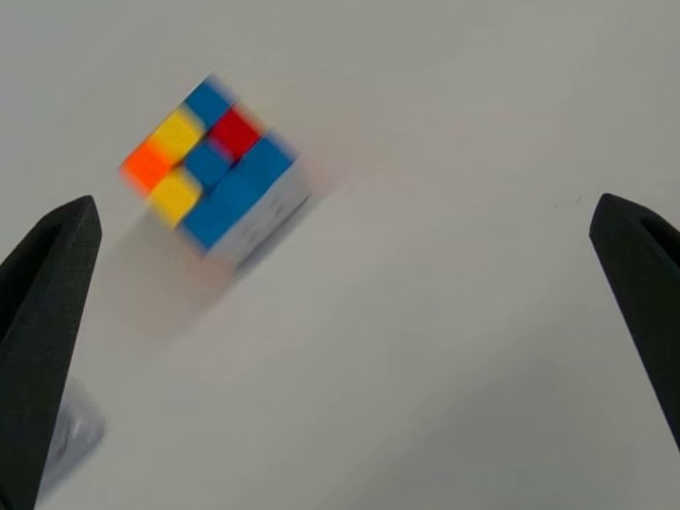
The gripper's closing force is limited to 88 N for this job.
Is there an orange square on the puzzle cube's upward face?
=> Yes, there is one.
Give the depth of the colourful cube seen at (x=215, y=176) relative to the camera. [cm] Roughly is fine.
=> 27
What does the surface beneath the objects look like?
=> It is a plain, smooth, pale grey or off-white surface.
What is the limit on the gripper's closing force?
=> The closing force is limited to 88 N.
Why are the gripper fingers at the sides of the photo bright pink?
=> They aren't pink; they're black.
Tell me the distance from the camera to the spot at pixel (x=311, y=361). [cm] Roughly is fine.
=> 31
